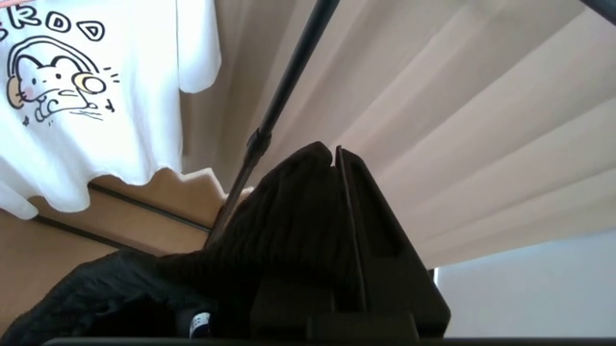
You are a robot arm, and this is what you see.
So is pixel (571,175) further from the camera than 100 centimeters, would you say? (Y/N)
N

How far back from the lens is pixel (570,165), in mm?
730

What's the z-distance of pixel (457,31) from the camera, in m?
0.545

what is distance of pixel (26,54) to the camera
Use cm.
46.0

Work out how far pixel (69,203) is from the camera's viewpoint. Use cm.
77.0

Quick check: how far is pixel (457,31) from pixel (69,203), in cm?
93.5

